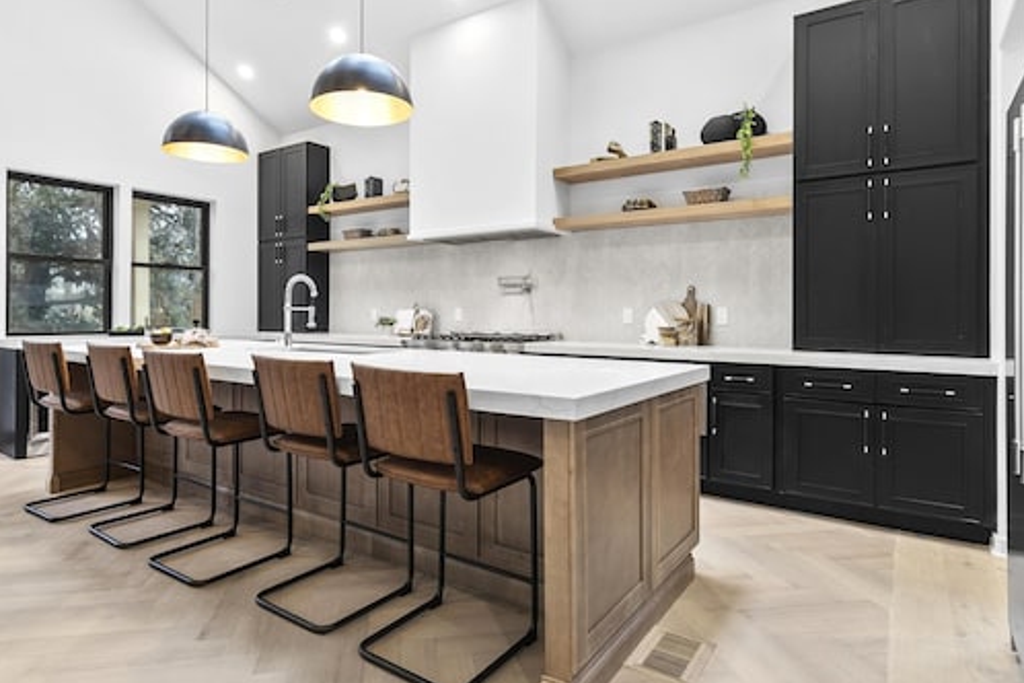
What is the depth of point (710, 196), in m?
4.336
